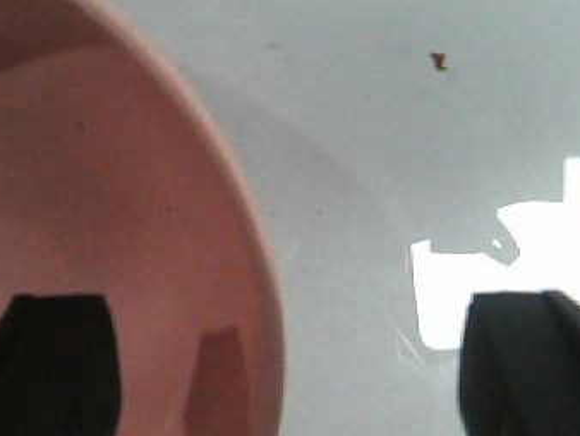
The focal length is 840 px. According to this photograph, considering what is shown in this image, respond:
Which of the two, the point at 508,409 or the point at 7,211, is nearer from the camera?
the point at 508,409

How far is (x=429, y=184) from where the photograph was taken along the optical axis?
17.7cm

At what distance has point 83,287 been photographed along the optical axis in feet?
0.567

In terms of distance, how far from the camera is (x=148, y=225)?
16.4cm

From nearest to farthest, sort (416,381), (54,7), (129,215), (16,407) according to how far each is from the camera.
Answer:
(16,407), (54,7), (129,215), (416,381)

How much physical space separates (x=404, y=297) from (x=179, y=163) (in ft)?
0.197

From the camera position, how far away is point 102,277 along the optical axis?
0.172 m

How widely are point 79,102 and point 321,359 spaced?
7.8cm

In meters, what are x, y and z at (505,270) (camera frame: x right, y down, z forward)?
(0.045, 0.011, 0.182)

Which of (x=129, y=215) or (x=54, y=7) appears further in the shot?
(x=129, y=215)

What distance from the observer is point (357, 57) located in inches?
6.64

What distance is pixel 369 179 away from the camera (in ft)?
0.579

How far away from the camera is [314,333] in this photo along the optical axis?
0.188 meters

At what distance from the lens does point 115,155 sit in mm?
159

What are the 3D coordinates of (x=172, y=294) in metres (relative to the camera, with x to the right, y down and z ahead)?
(-0.024, 0.015, 0.171)

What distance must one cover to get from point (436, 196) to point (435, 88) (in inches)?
0.90

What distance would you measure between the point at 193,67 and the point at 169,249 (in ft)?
0.121

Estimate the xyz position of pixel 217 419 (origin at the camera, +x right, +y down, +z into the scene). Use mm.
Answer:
(-13, 37, 160)

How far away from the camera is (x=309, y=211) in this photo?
0.179 m

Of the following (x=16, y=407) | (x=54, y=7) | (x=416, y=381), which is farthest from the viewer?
(x=416, y=381)

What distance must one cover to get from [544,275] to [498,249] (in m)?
0.011

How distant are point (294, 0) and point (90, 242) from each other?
0.063 meters

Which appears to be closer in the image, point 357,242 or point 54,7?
point 54,7
